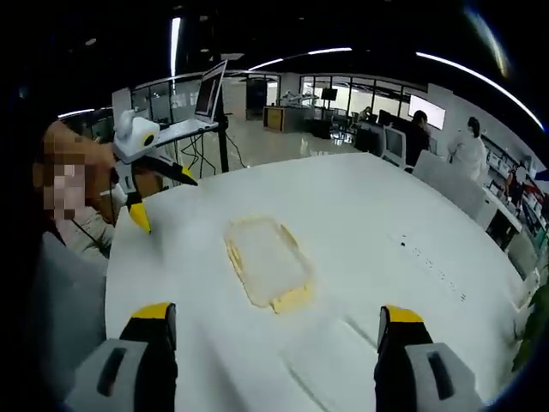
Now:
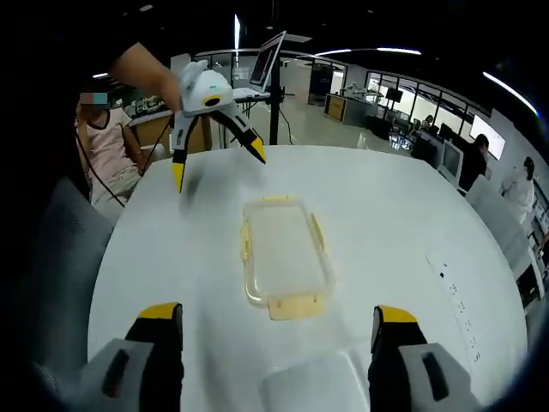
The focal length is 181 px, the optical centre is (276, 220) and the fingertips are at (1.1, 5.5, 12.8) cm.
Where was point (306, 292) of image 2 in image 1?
[296, 285]
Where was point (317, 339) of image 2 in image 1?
[317, 316]
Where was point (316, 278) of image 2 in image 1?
[299, 273]
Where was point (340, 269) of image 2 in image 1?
[316, 261]
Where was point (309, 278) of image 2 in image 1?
[294, 274]
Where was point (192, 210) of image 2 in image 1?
[175, 245]
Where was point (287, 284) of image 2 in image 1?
[280, 283]
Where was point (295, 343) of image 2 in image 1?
[301, 324]
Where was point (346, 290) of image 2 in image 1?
[326, 275]
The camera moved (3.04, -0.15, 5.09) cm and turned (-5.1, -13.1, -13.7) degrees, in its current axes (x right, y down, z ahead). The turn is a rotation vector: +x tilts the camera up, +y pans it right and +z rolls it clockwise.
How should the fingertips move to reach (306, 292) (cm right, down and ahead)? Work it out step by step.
In image 1: (296, 285)
Lens distortion: too large to triangulate
Depth by eye: about 20.5 cm
Right of the camera: about 3.7 cm
Down from the camera: about 8.7 cm
From the fingertips = (right, down, depth) - fingertips = (3.7, 8.7, 20.5) - (1.1, 5.5, 12.8) = (2.6, 3.2, 7.7) cm
Between the fingers? no
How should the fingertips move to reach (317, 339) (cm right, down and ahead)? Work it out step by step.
In image 1: (317, 316)
Lens distortion: too large to triangulate
Depth by eye: about 16.4 cm
Right of the camera: about 4.6 cm
Down from the camera: about 13.1 cm
From the fingertips = (right, down, depth) - fingertips = (4.6, 13.1, 16.4) - (1.1, 5.5, 12.8) = (3.5, 7.6, 3.6) cm
Between the fingers? no
